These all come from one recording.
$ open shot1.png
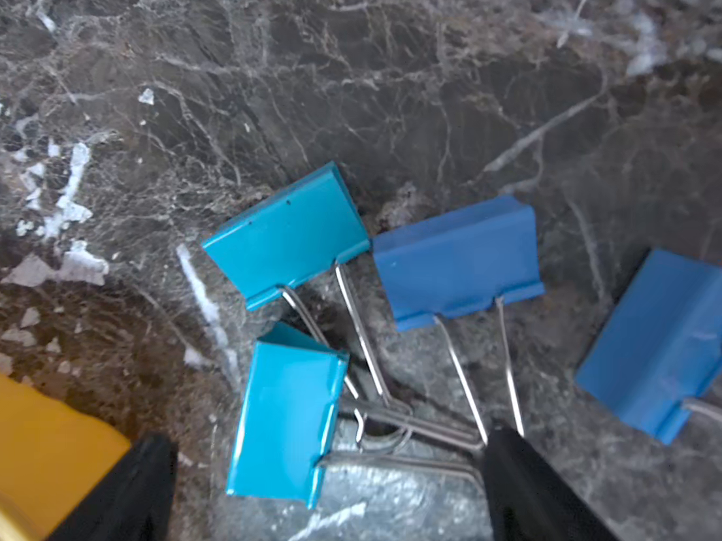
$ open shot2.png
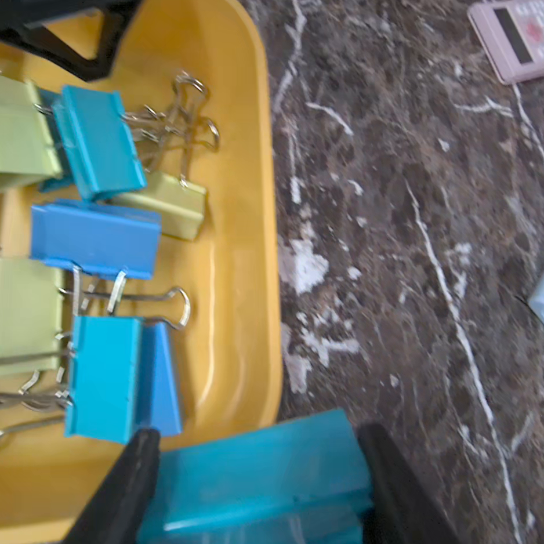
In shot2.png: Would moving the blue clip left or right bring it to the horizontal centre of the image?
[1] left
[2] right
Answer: [2]
